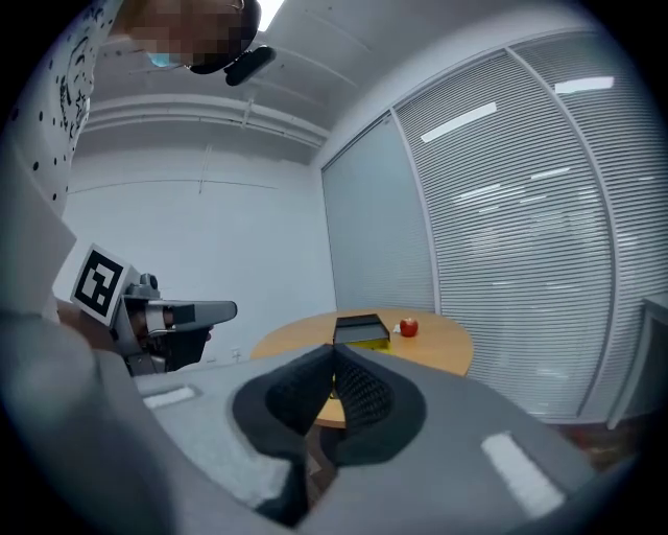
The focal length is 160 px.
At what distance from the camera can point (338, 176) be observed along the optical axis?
5.539 feet

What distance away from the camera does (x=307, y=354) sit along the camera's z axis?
0.09 metres

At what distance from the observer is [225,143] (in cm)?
147.8

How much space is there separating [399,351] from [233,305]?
57.8 centimetres

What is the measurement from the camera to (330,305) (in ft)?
6.04

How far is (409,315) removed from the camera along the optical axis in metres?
0.92

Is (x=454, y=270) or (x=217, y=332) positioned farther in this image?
(x=217, y=332)

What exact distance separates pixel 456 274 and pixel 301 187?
2073mm

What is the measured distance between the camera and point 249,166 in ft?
5.42

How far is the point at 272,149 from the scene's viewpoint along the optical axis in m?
1.86

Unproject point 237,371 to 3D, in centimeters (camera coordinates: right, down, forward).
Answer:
(-4.7, 5.1, 6.1)

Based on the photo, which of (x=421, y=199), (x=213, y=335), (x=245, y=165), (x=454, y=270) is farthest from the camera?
(x=245, y=165)

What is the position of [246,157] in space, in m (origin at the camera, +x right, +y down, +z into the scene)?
(-1.127, -1.395, 1.632)

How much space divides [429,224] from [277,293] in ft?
5.20

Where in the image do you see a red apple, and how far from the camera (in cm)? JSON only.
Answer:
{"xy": [407, 327], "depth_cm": 62.3}

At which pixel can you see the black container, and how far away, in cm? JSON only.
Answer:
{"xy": [360, 331], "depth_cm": 62.9}

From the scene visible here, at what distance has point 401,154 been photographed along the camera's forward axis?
106.5 centimetres

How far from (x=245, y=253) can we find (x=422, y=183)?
5.690ft

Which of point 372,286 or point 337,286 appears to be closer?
point 372,286
